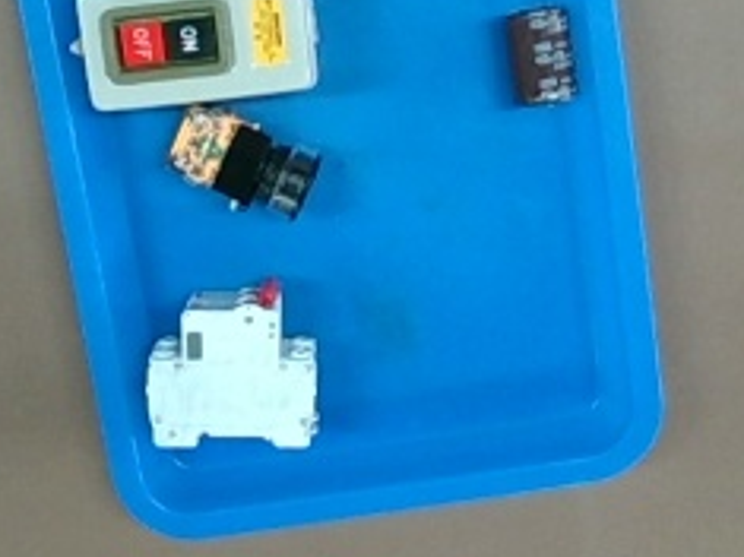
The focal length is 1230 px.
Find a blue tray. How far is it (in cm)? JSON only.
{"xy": [463, 264], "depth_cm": 59.5}
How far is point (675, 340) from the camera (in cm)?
59.9
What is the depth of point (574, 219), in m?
0.589
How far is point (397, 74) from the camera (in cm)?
57.8
